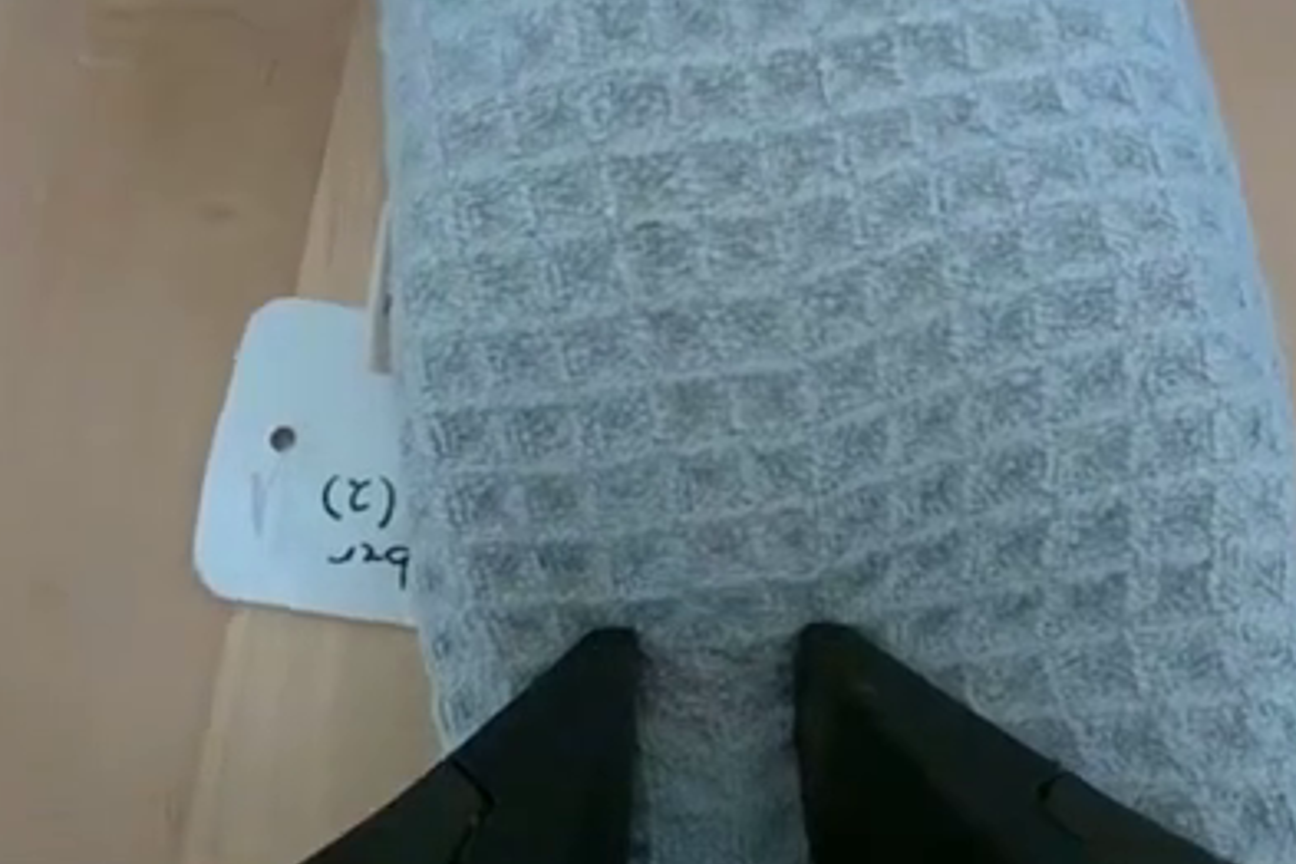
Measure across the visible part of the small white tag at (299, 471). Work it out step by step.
Physical span ≈ 3.2 cm
Endpoints: (293, 298), (305, 611)
Span in the image = √((305 − 293)² + (611 − 298)²) = 313 px
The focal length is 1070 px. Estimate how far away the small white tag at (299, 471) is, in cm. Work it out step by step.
Depth = focal length × physical span ÷ span in the image = 1070 × 3.2 ÷ 313 = 10.9 cm
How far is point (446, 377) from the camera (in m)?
0.103
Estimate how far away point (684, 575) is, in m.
0.100
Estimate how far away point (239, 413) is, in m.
0.109
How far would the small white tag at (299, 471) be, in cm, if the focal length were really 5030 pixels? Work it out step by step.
Depth = focal length × physical span ÷ span in the image = 5030 × 3.2 ÷ 313 = 51.4 cm
